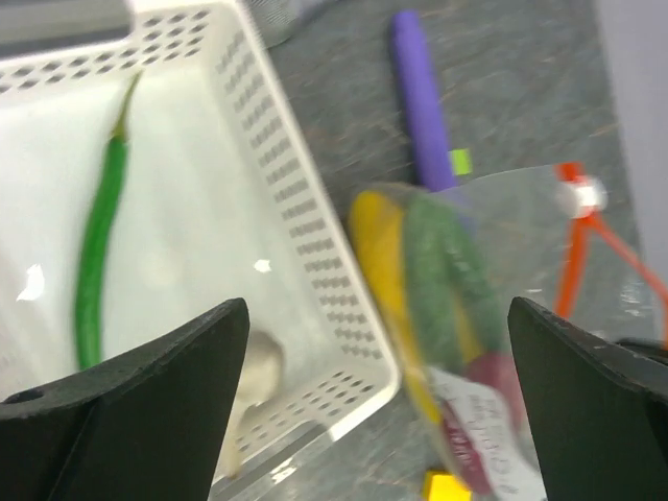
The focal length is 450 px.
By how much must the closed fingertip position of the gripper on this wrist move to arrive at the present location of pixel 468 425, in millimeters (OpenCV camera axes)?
(69, 90, 124)

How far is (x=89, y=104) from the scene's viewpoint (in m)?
0.327

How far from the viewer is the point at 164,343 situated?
0.352 ft

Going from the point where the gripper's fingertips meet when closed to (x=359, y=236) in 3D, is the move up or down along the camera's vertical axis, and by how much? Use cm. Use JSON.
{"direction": "up", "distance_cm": 3.0}

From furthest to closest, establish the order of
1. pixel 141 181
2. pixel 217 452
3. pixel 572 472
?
1. pixel 141 181
2. pixel 217 452
3. pixel 572 472

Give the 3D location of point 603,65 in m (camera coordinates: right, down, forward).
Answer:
(0.377, -0.260, 0.591)

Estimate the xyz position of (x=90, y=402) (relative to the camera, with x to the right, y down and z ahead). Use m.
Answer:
(-0.037, 0.024, 0.074)

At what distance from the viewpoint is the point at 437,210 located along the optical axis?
0.885 ft

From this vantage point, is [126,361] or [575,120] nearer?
[126,361]

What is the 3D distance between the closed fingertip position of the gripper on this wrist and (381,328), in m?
0.176

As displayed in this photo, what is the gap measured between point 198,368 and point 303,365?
27.3cm

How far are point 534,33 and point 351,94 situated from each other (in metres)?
0.287

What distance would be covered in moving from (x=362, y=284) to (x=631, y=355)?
0.229 meters

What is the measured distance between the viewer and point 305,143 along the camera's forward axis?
15.57 inches

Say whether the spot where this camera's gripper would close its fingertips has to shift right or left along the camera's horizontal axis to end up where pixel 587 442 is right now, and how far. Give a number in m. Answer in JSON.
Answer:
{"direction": "right", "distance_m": 0.037}

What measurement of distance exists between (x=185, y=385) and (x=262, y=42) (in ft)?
1.042

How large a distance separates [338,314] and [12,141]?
0.797 ft

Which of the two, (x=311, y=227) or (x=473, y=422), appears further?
(x=311, y=227)

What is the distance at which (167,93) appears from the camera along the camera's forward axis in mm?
348

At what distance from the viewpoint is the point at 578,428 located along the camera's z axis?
91mm

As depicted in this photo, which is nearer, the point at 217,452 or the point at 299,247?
the point at 217,452

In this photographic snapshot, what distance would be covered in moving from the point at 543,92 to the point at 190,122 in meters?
0.418

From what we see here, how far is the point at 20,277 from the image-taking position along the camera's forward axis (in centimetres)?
30.5

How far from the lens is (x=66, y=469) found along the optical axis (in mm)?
68

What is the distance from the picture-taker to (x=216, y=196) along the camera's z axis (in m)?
0.359

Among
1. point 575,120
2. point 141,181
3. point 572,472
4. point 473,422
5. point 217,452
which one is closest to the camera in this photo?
point 572,472

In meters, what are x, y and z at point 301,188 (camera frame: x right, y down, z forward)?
(-0.022, -0.043, 0.320)
